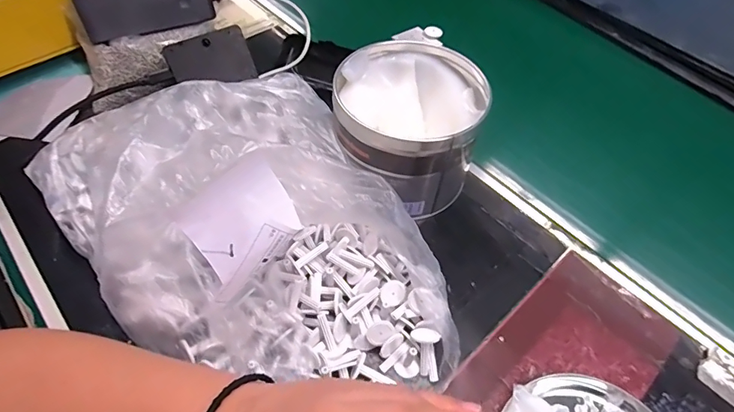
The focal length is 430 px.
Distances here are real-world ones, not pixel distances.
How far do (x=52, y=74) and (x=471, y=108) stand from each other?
0.464 m

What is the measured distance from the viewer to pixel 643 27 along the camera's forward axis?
1.932 feet

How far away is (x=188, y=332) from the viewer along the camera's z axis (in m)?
0.313

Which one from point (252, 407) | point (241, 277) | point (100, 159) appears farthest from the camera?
point (100, 159)

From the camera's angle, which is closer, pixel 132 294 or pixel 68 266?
pixel 132 294

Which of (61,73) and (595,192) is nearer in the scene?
(61,73)

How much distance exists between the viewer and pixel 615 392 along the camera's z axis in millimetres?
308

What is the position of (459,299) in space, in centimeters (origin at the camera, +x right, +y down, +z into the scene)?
(7.5, 7.5, 35.2)

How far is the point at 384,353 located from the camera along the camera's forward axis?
31.3cm

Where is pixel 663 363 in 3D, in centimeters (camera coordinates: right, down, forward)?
(22.3, 11.9, 33.0)

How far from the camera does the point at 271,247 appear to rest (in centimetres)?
28.5

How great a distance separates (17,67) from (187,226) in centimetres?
34.5

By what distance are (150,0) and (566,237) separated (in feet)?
1.539

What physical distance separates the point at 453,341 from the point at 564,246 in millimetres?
153

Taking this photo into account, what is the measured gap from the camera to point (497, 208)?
40.9 centimetres

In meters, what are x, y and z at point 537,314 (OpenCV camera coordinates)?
(0.136, 0.086, 0.348)

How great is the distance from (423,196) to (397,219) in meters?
0.070

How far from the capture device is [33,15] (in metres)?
0.434

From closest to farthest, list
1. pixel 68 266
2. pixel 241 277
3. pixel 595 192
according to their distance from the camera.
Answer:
pixel 241 277, pixel 68 266, pixel 595 192

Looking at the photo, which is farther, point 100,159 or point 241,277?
point 100,159

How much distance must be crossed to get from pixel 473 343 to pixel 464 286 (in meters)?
0.048

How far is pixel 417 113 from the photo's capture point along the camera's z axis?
41.2 centimetres

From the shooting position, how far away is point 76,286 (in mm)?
342
